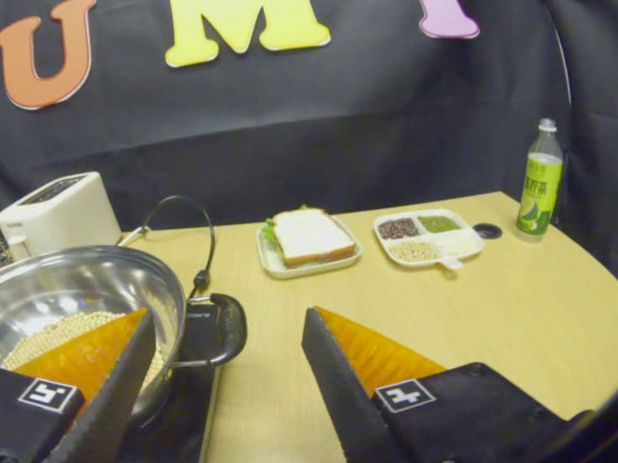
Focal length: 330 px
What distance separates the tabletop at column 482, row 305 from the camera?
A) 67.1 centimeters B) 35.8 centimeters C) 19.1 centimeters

B) 35.8 centimeters

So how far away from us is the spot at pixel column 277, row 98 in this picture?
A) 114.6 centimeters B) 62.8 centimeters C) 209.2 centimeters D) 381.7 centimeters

B) 62.8 centimeters

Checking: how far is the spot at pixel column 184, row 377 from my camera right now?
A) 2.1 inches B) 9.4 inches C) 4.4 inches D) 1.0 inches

B) 9.4 inches

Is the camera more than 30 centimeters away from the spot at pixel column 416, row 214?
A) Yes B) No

A) Yes

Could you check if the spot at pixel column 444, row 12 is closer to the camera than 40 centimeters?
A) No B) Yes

A) No

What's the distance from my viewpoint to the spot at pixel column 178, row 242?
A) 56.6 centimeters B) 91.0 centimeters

A) 56.6 centimeters

